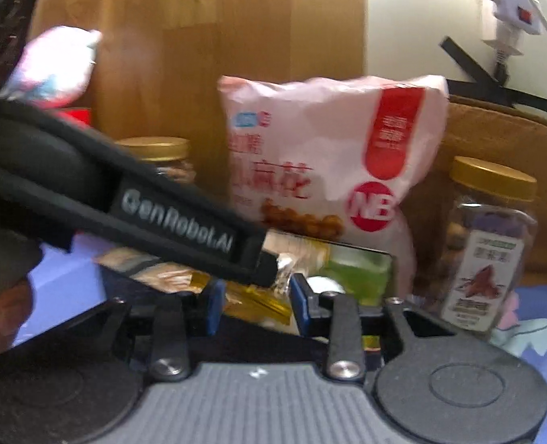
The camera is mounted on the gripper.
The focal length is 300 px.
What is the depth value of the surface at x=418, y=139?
About 9.8 inches.
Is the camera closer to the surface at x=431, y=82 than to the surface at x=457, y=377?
No.
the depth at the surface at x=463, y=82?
About 10.3 inches.
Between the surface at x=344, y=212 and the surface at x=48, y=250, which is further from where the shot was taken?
The surface at x=48, y=250.
